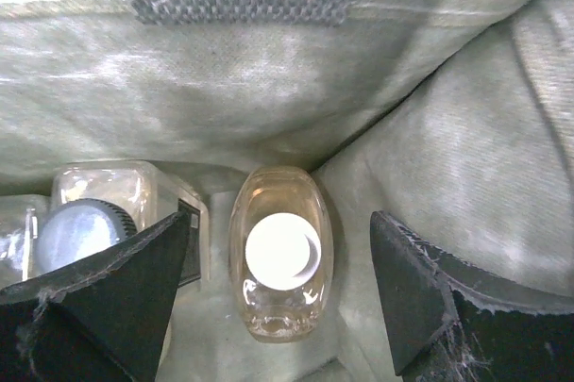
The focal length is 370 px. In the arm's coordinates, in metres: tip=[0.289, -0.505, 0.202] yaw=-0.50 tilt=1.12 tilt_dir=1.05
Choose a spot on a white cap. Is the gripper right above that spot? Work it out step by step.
White cap: pixel (280, 256)
Going straight down, the gripper lands at: (278, 221)
Error right in the picture ≈ 0.001 m
Error up in the picture ≈ -0.014 m
Picture right, in the arm's axes = (cos(yaw), sin(yaw)) = (cos(-0.50), sin(-0.50)) = (0.878, -0.479)
Picture up, in the arm's axes = (-sin(yaw), cos(yaw)) = (0.479, 0.878)
Move = error right · picture right + error up · picture up = 0.001 · (0.878, -0.479) + (-0.014) · (0.479, 0.878) = (-0.006, -0.013) m
Target = tip + move = (0.289, -0.505) + (-0.006, -0.013) = (0.283, -0.518) m
Distance to move = √((-0.006)² + (-0.013)²) = 0.014 m
Lined up (within 0.02 m)? 0.014 < 0.02, so yes
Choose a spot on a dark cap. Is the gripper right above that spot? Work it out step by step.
Dark cap: pixel (96, 212)
Going straight down, the gripper lands at: (278, 221)
Error right in the picture ≈ -0.072 m
Error up in the picture ≈ 0.002 m
Picture right, in the arm's axes = (cos(yaw), sin(yaw)) = (cos(-0.50), sin(-0.50)) = (0.878, -0.479)
Picture up, in the arm's axes = (-sin(yaw), cos(yaw)) = (0.479, 0.878)
Move = error right · picture right + error up · picture up = -0.072 · (0.878, -0.479) + 0.002 · (0.479, 0.878) = (-0.062, 0.036) m
Target = tip + move = (0.289, -0.505) + (-0.062, 0.036) = (0.227, -0.469) m
Distance to move = √((-0.062)² + 0.036²) = 0.072 m
Lined up (within 0.02 m)? 0.072 ≥ 0.02, so no
